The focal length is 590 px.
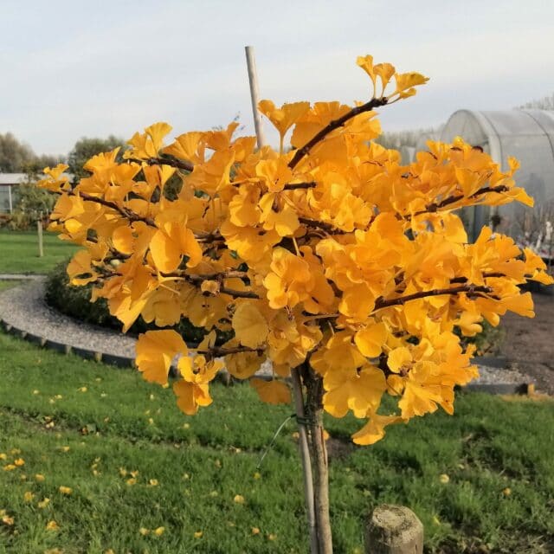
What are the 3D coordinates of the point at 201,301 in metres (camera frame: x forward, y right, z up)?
(1.23, -0.16, -0.05)

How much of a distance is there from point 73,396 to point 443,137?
1309 cm

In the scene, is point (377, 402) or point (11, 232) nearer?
point (377, 402)

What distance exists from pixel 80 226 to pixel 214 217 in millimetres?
256

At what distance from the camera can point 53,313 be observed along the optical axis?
25.9 feet

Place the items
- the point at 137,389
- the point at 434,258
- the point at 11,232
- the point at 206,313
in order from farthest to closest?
the point at 11,232
the point at 137,389
the point at 206,313
the point at 434,258

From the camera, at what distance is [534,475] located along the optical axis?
11.2 ft

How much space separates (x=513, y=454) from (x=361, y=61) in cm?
332

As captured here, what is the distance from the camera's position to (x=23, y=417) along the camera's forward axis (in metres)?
4.45

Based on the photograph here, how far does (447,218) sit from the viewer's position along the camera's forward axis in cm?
119

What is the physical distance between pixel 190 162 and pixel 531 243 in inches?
467

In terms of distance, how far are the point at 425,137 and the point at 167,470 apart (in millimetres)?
15918

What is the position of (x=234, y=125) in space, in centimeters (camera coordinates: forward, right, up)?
(106, -8, 27)

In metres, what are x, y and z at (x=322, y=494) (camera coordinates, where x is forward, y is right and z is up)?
(1.46, 0.11, -0.53)

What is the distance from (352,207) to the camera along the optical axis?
970 mm

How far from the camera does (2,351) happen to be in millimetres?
6180

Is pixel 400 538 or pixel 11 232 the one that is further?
pixel 11 232

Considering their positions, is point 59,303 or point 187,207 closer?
point 187,207

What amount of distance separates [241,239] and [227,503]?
2450 millimetres

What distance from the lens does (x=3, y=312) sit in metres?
7.97

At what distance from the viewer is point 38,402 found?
4574 mm

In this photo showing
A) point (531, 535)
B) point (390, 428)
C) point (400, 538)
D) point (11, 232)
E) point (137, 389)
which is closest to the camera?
point (400, 538)

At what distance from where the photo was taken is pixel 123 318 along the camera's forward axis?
997 mm
